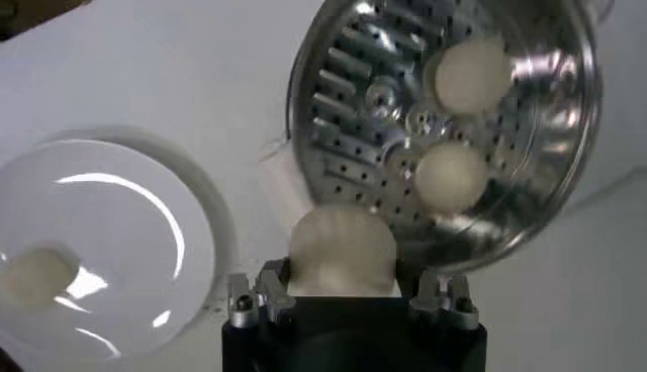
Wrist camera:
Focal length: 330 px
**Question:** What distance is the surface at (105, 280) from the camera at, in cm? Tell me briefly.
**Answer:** From where the picture was taken, the surface at (105, 280) is about 47.9 centimeters away.

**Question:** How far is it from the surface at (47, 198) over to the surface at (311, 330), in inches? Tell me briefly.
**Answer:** Measured point to point, the surface at (47, 198) and the surface at (311, 330) are 18.9 inches apart.

